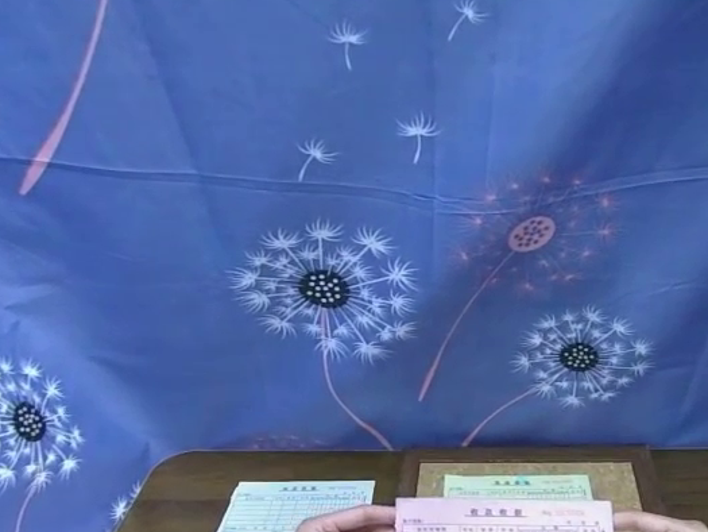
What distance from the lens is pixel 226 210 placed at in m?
0.568

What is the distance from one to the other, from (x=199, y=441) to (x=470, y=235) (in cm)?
49.2

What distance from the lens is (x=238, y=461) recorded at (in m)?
0.822

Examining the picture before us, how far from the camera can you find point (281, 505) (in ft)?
2.370

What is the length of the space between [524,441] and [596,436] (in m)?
0.088

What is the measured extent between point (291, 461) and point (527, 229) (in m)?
0.474

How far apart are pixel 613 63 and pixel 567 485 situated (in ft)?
1.599

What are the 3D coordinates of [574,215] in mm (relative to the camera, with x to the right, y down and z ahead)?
(188, -49, 524)

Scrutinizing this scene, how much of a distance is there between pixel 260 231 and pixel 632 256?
33.4cm

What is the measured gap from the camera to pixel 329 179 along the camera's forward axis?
544 millimetres

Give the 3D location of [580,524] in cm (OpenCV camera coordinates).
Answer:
(16.7, 21.4, 42.7)

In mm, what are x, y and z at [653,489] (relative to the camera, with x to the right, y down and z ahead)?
(335, 276, 634)

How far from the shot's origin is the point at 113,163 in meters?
0.540

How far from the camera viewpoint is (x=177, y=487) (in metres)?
0.785

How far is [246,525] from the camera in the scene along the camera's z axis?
27.62 inches

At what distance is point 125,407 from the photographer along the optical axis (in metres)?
0.768

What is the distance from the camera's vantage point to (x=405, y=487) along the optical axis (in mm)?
696
